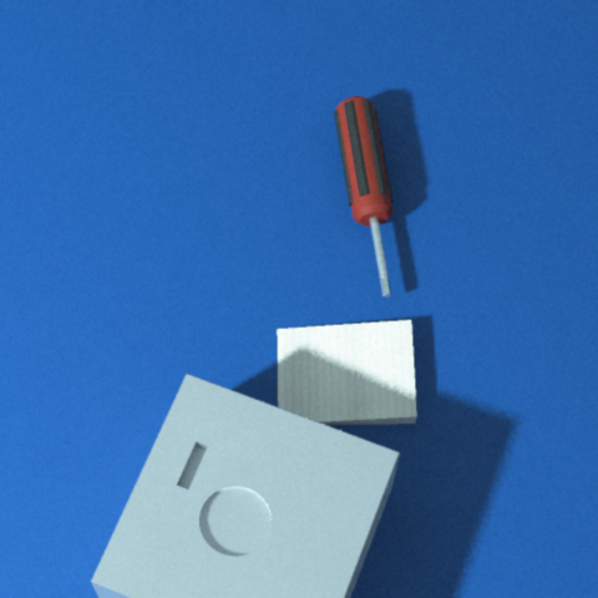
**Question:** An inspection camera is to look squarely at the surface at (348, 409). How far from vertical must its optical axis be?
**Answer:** ~8°

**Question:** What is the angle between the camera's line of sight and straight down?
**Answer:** ~26°

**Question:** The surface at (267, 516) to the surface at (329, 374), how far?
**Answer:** ~10.7cm

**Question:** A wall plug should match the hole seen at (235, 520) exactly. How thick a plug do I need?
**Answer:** ~3.4cm

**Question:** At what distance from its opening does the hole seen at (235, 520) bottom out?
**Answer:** ~0.4cm

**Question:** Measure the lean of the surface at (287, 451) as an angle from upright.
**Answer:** ~90°

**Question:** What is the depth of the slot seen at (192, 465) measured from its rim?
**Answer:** ~0.7cm

